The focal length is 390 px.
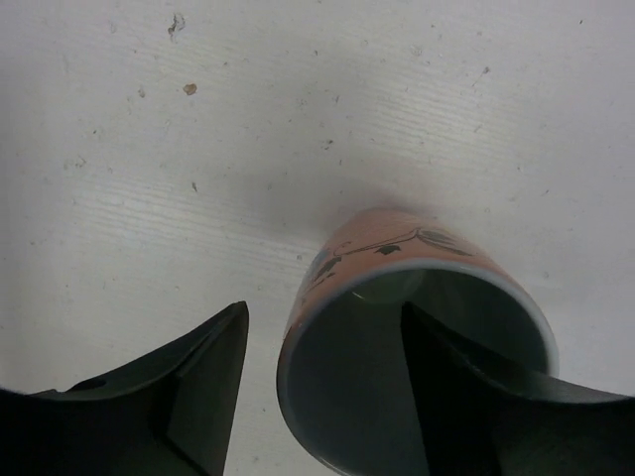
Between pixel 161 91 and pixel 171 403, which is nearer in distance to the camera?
pixel 171 403

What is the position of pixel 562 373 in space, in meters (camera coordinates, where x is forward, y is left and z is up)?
(0.229, -0.140, -0.077)

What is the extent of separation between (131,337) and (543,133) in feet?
0.816

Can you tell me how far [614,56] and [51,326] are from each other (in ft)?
1.069

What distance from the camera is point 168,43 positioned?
0.573ft

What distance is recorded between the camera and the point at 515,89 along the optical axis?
17.6 cm

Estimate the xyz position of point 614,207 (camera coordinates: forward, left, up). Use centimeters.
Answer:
(19.3, -14.5, 1.8)

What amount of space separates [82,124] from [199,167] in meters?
0.060

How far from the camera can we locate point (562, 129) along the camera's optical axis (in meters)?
0.181

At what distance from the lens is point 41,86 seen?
183mm

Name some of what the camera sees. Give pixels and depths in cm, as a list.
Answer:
- pink patterned cup (397, 257): 10.6 cm

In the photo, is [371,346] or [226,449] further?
[371,346]

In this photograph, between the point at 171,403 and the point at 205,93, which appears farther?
the point at 205,93

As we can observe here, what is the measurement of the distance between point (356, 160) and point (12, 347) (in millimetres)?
237

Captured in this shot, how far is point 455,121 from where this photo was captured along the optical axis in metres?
0.182

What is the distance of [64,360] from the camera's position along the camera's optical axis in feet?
0.785

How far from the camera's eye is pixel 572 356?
224 millimetres

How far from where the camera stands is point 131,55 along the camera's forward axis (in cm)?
17.7
